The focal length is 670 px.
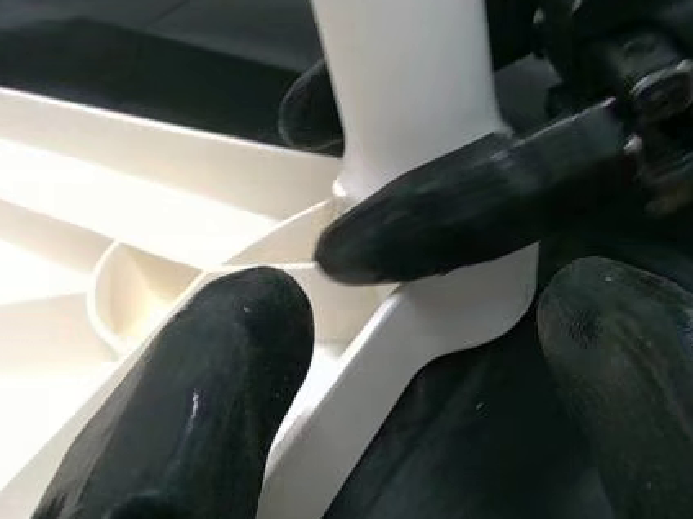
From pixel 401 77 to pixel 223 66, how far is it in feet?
0.541

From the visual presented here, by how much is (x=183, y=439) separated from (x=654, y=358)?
0.156ft

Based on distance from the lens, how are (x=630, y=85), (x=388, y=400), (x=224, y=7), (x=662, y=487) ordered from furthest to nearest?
(x=224, y=7) > (x=388, y=400) > (x=630, y=85) > (x=662, y=487)

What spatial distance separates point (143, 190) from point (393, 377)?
13.0cm

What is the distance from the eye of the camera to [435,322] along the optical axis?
0.522 ft

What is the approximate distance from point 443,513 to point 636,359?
0.076 m

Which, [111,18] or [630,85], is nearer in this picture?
[630,85]

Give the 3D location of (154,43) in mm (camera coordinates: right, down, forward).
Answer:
(-88, -99, 306)

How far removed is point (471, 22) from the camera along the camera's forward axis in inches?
5.10

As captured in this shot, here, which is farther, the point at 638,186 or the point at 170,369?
the point at 638,186

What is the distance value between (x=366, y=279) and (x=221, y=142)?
87 millimetres

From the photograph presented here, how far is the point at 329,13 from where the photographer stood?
0.132m

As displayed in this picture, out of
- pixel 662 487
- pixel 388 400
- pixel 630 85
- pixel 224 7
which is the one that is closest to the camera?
pixel 662 487

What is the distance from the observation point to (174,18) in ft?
1.056

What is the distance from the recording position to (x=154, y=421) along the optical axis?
0.062 m

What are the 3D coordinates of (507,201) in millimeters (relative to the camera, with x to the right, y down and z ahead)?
(31, -11, 127)

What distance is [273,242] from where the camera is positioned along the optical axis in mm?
182

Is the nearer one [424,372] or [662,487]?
[662,487]

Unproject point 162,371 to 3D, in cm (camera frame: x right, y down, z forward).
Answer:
(-1.9, 1.1, 6.9)

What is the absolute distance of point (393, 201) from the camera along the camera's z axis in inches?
5.41

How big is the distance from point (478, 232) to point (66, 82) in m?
0.232

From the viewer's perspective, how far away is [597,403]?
81 millimetres

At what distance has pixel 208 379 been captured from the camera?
6.8 centimetres
